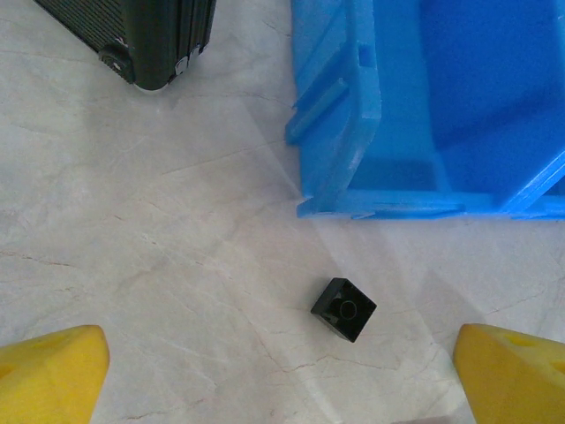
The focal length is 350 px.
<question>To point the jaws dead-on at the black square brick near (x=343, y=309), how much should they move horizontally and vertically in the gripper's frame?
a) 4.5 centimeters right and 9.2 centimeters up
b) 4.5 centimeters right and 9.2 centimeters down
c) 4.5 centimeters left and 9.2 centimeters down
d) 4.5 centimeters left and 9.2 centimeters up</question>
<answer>b</answer>
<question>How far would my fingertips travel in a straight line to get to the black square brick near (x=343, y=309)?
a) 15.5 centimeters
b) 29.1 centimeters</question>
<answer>a</answer>
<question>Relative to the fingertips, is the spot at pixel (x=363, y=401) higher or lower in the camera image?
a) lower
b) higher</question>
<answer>a</answer>
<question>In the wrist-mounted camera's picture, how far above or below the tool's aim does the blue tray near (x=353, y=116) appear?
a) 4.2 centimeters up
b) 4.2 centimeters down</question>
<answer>a</answer>
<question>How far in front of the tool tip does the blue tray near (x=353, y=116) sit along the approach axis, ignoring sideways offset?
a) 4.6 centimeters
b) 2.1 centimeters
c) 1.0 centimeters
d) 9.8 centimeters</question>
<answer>d</answer>
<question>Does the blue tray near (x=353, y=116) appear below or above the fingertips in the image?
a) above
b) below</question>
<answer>a</answer>
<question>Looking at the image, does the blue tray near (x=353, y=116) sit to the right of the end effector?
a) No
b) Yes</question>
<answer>b</answer>
